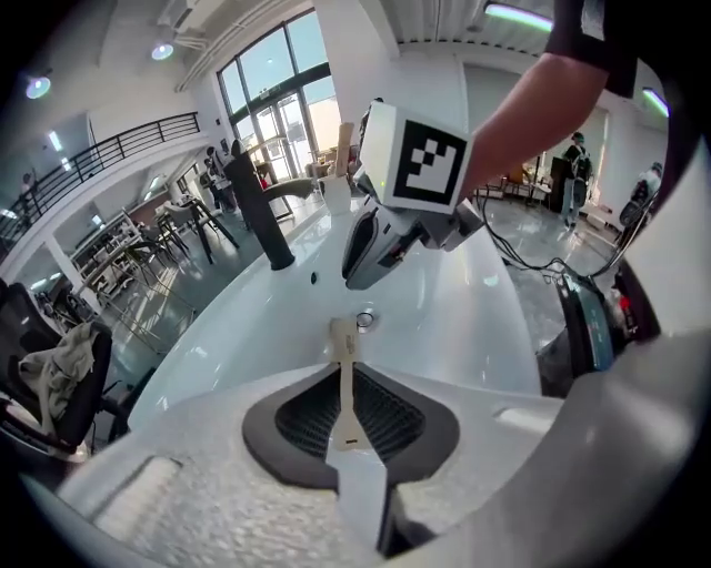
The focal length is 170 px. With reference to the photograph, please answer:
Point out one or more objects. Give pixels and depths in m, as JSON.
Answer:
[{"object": "pale wooden toothbrush", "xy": [346, 341], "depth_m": 0.277}, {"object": "drain", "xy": [366, 321], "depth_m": 0.318}]

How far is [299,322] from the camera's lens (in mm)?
244

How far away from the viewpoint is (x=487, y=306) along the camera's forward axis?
0.156m

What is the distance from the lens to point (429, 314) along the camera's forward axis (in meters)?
0.284

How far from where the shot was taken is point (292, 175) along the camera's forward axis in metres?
4.003

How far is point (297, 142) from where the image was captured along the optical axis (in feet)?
11.118

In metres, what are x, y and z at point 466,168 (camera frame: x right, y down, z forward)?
(0.084, -0.083, 0.095)

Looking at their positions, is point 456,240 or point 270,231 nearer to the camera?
point 456,240

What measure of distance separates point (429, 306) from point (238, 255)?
1.850 m

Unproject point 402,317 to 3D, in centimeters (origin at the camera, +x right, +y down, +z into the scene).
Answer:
(9.6, 6.9, 30.5)

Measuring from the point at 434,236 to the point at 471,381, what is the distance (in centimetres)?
13.3

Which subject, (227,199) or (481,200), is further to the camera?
(227,199)

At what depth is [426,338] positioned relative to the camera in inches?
10.23

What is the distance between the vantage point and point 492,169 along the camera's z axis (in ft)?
0.375

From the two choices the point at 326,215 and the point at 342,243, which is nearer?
the point at 342,243

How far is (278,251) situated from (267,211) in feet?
0.218

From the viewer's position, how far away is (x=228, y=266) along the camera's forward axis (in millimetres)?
1408

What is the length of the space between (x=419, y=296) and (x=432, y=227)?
0.214m
